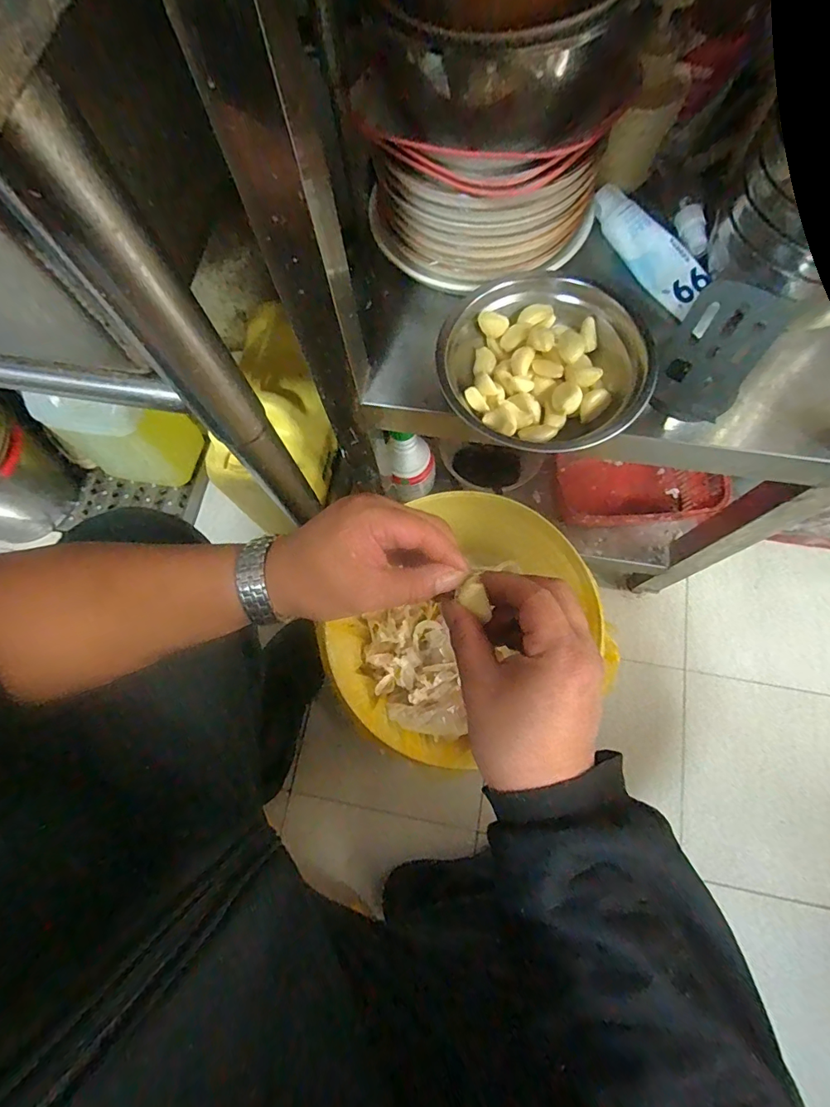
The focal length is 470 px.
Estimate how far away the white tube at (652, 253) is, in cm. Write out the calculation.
Edges: (594, 198), (696, 299)
Physical size ≈ 12.6 cm
Apparent size = √((696 − 594)² + (299 − 198)²) = 144 px
Distance = focal length × physical size / apparent size = 470 × 12.6 / 144 = 41.1 cm
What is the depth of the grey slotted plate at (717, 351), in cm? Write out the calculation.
Edges: (761, 289), (667, 417)
Physical size ≈ 11.6 cm
Apparent size = √((761 − 667)² + (417 − 289)²) = 159 px
Distance = focal length × physical size / apparent size = 470 × 11.6 / 159 = 34.3 cm
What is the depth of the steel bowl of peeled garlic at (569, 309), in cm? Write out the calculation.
Edges: (435, 363), (656, 363)
Physical size ≈ 17.7 cm
Apparent size = 656 − 435 = 221 px
Distance = focal length × physical size / apparent size = 470 × 17.7 / 221 = 37.6 cm
